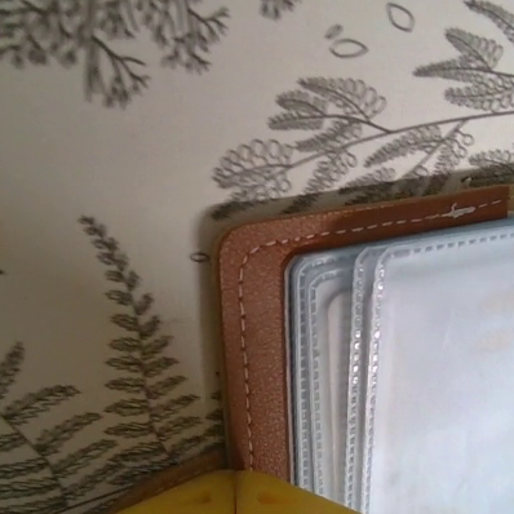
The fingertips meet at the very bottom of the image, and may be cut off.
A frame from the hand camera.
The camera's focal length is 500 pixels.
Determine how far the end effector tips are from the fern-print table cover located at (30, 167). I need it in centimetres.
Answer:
6.6
